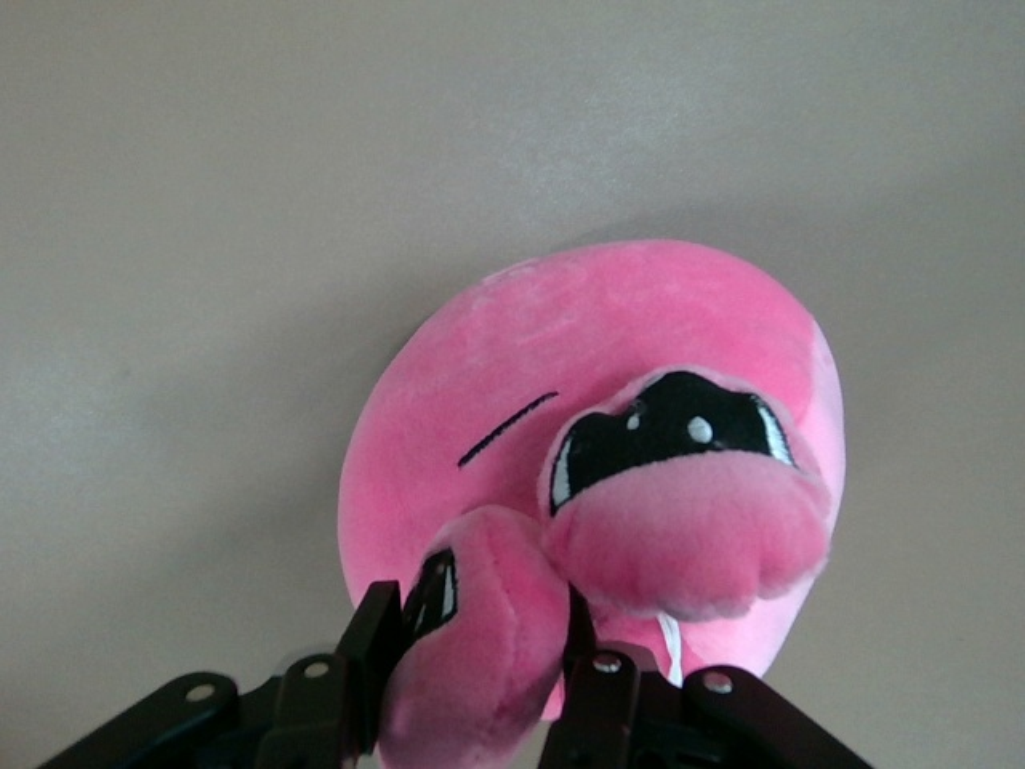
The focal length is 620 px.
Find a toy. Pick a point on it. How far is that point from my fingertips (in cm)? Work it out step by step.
Where the fingertips would meet: pixel (475, 612), depth: about 16.4 cm
Toy: pixel (614, 420), depth: about 15.7 cm
Forward = object depth - fingertip depth = 15.7 - 16.4 = -0.7 cm
Right of the fingertips: about 3.6 cm
Down from the fingertips: about -5.1 cm
Distance = sqrt(forward^2 + right^2 + down^2) = sqrt((-0.7)^2 + 3.6^2 + (-5.1)^2) = 6.3 cm
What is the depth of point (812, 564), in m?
0.133
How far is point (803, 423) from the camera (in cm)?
18.6
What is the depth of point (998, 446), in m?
0.299
